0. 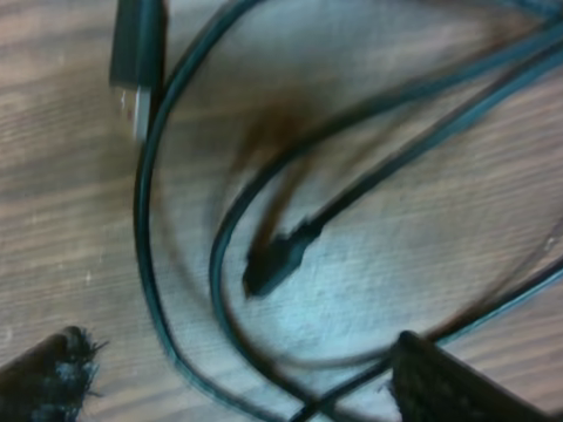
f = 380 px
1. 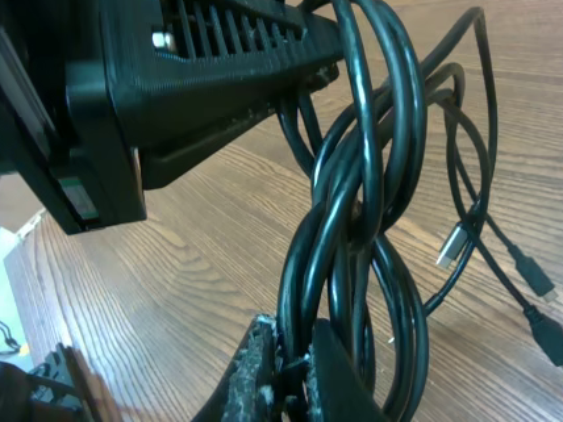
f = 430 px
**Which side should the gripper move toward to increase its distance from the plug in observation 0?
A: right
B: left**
A

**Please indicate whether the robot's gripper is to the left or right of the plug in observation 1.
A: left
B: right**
A

